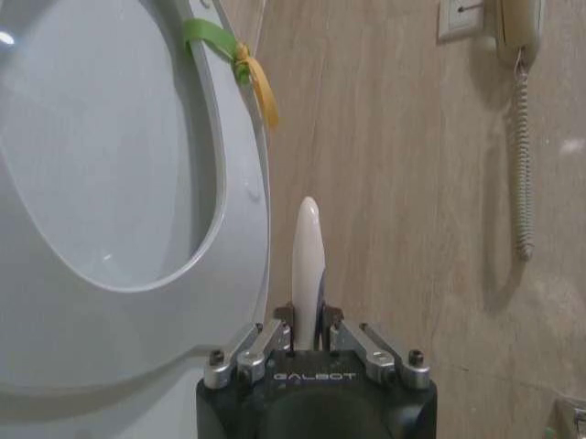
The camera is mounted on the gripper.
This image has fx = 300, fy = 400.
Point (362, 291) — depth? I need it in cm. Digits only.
62.6
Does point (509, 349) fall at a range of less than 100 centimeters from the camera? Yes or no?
Yes
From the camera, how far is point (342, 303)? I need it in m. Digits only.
0.639
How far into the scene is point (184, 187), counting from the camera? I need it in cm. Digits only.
38.3
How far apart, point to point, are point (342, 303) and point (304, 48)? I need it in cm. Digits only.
58.1
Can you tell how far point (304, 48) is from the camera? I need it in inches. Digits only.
34.8
